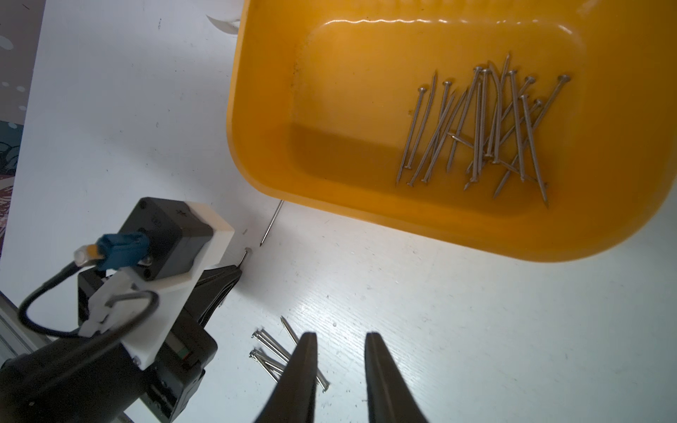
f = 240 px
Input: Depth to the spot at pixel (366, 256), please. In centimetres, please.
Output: 21.0cm
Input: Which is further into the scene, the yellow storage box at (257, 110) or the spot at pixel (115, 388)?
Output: the yellow storage box at (257, 110)
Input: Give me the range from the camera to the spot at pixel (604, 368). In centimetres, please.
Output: 16.4cm
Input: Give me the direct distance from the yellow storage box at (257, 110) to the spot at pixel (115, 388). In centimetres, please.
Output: 18.5cm
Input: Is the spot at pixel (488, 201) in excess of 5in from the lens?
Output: yes
